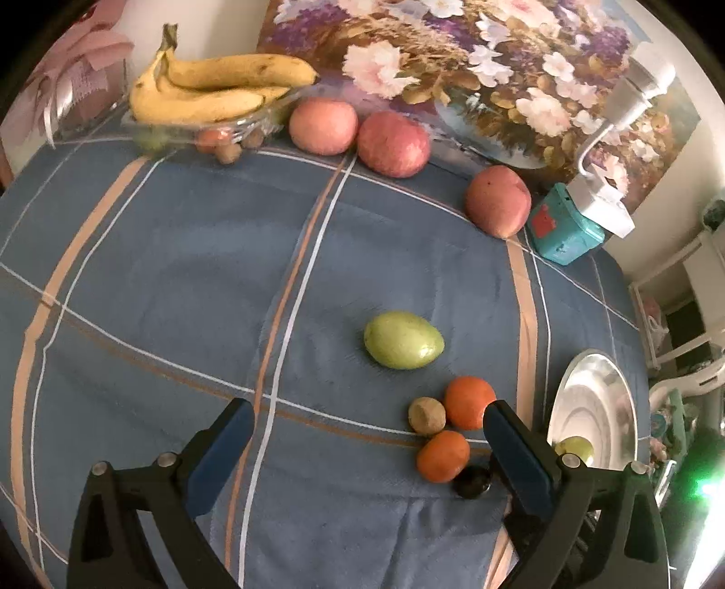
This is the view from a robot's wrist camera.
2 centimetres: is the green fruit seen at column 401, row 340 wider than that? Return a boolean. True
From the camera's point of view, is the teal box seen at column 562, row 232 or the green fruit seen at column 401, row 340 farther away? teal box
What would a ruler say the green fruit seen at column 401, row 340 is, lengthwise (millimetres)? 55
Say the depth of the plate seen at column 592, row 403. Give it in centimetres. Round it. 24
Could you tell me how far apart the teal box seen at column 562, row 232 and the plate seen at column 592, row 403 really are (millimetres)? 215
